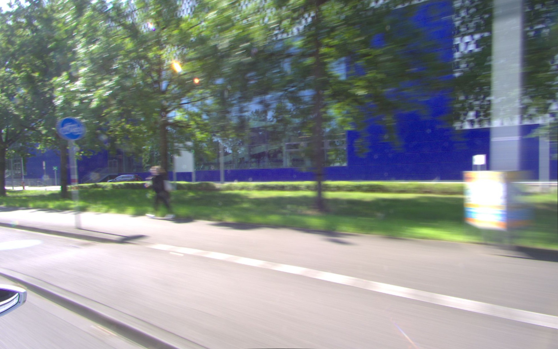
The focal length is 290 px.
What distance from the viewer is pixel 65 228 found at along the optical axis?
7.87 metres

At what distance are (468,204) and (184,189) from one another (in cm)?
1987

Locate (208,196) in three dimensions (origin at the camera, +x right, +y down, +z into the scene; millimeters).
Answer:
(-4519, 1042, 18194)

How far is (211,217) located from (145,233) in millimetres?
2012

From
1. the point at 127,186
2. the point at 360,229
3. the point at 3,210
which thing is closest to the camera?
the point at 360,229

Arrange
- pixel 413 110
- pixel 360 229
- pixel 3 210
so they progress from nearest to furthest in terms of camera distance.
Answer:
pixel 360 229
pixel 413 110
pixel 3 210

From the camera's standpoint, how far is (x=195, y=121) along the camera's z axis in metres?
16.3

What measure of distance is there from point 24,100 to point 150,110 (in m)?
15.7

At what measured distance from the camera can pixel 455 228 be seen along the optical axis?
6.71 m

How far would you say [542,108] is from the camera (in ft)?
37.5

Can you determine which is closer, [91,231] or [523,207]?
[523,207]

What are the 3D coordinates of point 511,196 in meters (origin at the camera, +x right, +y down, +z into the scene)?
(3.65, 0.25, 4.49)

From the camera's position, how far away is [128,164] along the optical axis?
55215mm

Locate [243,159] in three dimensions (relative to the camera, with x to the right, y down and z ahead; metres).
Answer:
(-8.01, -4.35, 63.92)

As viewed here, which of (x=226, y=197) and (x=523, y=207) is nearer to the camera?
(x=523, y=207)

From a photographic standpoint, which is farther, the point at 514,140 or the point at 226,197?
the point at 226,197

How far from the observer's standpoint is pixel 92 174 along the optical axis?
162ft

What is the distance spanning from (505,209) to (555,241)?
1.98 meters

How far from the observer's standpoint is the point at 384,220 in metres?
8.47

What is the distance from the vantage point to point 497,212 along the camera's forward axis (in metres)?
4.38

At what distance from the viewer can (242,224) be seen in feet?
24.8

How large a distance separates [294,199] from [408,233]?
30.8 ft

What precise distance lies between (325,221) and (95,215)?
327 inches
